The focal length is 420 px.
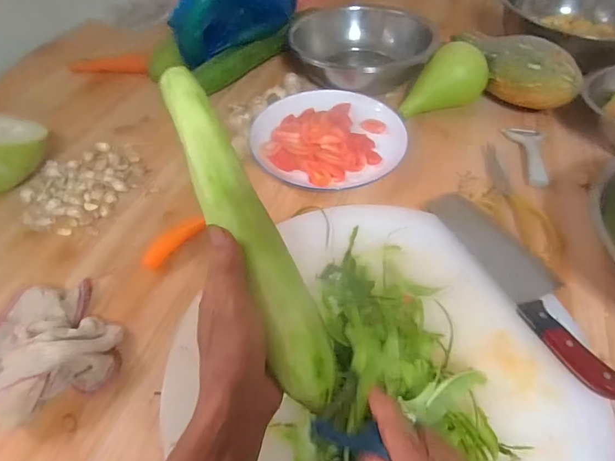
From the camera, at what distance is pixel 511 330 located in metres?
0.432

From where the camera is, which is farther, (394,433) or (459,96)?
(459,96)

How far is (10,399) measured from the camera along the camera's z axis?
1.399 feet

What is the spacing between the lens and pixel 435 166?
25.86 inches

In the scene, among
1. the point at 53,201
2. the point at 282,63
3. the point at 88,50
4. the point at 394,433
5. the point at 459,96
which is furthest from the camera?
the point at 88,50

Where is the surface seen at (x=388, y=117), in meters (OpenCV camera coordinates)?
(0.137, -0.191, 0.689)

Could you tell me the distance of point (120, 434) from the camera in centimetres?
43.6

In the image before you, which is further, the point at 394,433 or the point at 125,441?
the point at 125,441

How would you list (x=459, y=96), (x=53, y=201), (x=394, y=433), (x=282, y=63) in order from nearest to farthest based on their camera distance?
(x=394, y=433) → (x=53, y=201) → (x=459, y=96) → (x=282, y=63)

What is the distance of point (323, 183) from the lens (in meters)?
0.601

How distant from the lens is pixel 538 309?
436 millimetres

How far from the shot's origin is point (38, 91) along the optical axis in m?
0.807

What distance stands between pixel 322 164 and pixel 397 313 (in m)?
0.259

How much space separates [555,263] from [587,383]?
0.175 m

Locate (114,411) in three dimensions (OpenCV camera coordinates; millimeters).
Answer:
(-191, 179, 447)

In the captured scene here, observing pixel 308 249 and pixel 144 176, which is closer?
pixel 308 249

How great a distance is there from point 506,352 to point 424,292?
99mm

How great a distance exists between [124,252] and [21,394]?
20.4cm

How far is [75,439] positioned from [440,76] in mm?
707

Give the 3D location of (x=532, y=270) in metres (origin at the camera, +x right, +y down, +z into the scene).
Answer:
(0.266, 0.046, 0.491)

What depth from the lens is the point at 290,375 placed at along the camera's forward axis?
318 mm

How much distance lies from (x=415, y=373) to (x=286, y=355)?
0.485ft

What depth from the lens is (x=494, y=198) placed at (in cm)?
59.3
